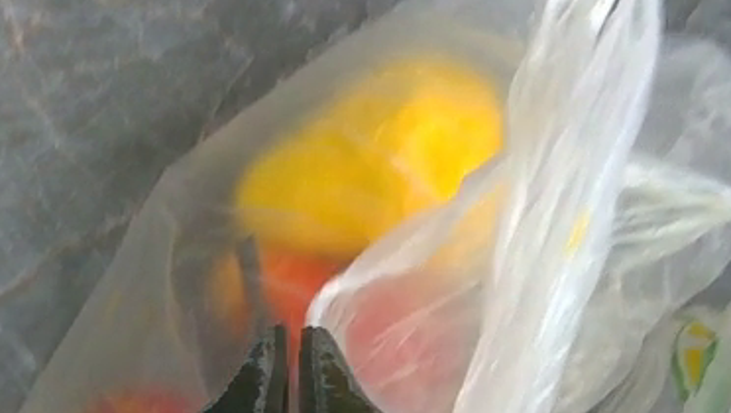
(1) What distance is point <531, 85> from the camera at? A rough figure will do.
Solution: About 7 in from the camera.
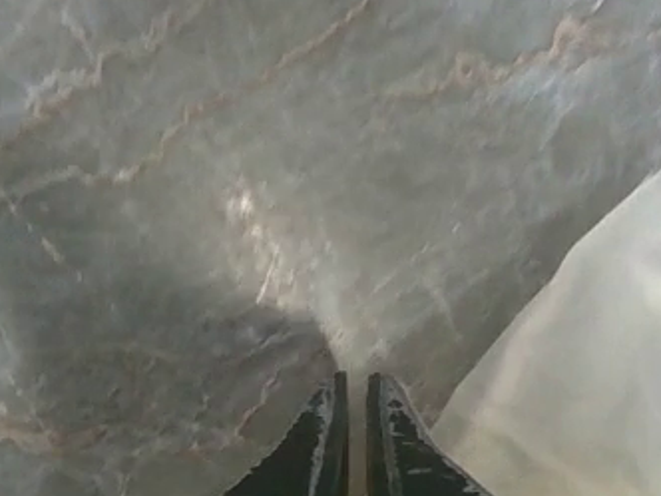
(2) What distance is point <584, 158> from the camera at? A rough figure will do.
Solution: About 7 in from the camera.
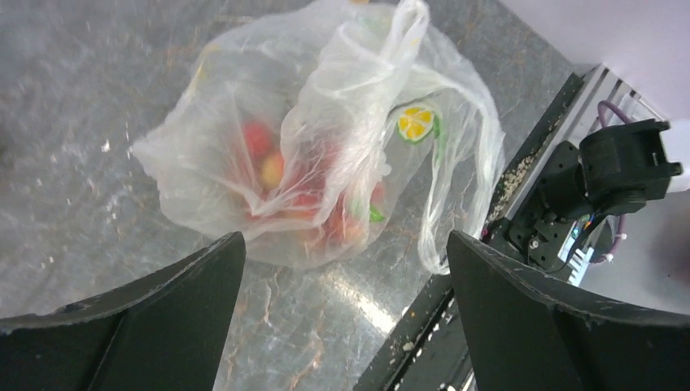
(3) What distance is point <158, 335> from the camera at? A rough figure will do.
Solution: About 3 in from the camera.
